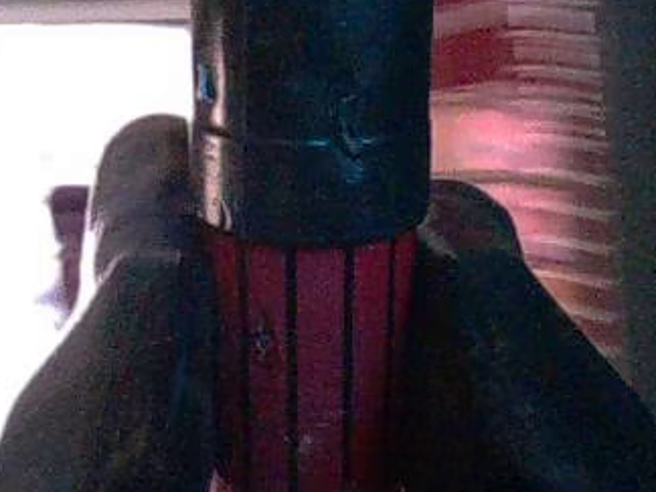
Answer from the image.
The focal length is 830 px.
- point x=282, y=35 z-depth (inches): 2.6
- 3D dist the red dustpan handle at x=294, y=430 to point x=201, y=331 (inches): 0.6
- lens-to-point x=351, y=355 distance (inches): 3.1
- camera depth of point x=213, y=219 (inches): 2.9
